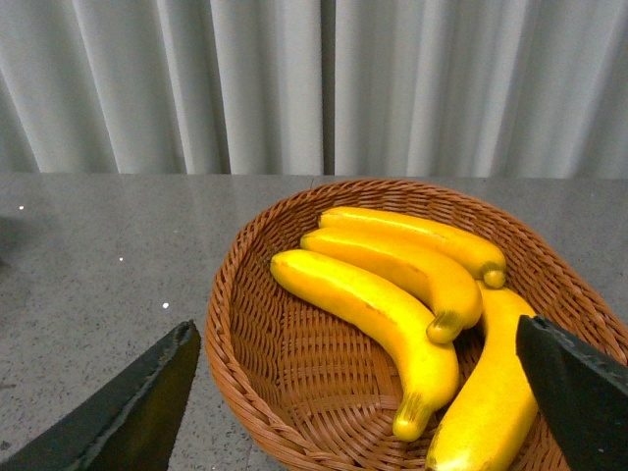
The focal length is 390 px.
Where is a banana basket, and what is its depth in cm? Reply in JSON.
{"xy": [312, 388], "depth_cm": 26.5}
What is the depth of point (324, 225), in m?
0.40
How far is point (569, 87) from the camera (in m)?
0.57
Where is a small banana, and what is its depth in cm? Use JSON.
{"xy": [469, 249], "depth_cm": 33.3}
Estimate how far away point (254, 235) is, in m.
0.34
